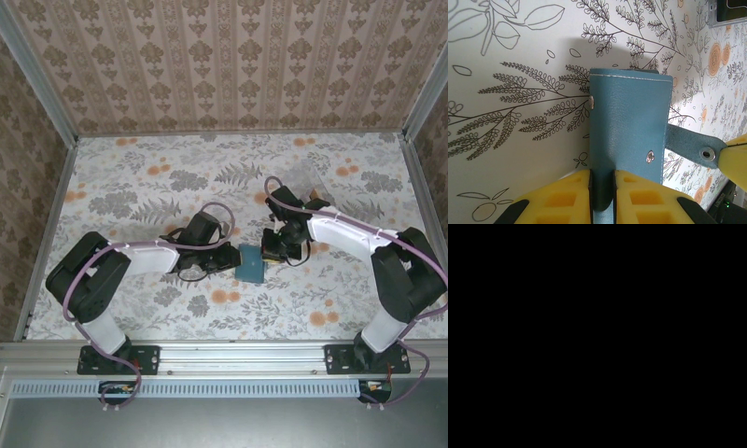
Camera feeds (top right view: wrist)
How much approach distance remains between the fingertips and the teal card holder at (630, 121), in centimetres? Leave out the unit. 1.2
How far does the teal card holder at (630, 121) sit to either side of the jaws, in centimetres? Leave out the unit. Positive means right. 1.4
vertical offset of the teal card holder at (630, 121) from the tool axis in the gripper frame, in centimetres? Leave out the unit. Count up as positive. 2.7
